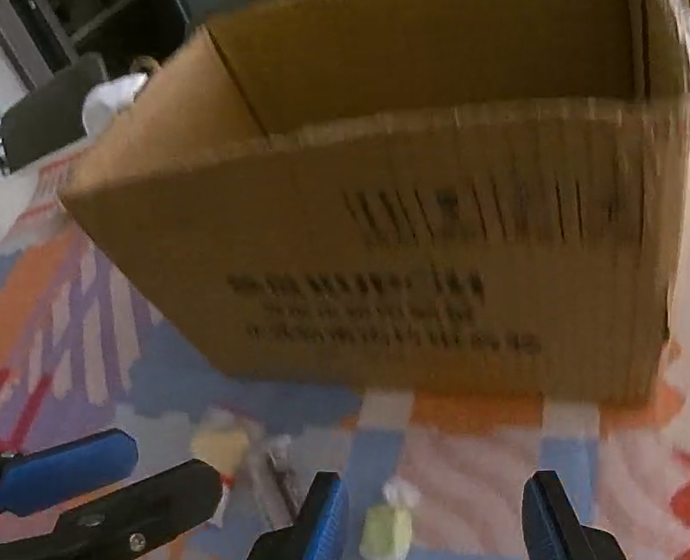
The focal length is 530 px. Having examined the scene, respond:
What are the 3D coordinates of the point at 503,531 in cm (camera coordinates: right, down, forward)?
(6.1, 9.9, 18.7)

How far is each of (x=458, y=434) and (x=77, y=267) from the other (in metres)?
0.42

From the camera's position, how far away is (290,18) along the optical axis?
0.859 feet

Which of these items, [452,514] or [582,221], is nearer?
[582,221]

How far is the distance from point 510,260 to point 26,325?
48.5cm

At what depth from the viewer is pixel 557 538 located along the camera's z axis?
8.3 cm

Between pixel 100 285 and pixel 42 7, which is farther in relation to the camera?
pixel 42 7

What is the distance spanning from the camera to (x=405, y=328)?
7.84 inches

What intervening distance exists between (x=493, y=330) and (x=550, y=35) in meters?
0.15

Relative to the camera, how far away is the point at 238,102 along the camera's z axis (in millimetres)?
309

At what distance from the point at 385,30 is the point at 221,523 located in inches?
10.11

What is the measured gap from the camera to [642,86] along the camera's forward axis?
0.20 m

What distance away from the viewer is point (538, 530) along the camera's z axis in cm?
9.4

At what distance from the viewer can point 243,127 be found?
316mm

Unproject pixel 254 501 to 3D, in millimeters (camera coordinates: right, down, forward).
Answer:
(-46, 105, 240)

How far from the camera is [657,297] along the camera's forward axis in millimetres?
140

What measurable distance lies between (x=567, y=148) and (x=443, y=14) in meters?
0.16

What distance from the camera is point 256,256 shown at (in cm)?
18.9

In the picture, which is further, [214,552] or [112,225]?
[214,552]

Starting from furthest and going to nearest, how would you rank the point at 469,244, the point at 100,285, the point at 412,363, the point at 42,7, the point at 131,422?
the point at 42,7
the point at 100,285
the point at 131,422
the point at 412,363
the point at 469,244

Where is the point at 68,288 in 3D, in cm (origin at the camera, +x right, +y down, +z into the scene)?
(-26.8, 0.1, 46.6)

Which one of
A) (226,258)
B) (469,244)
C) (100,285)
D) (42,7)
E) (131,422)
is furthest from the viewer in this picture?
(42,7)

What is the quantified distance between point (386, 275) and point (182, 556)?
0.18m
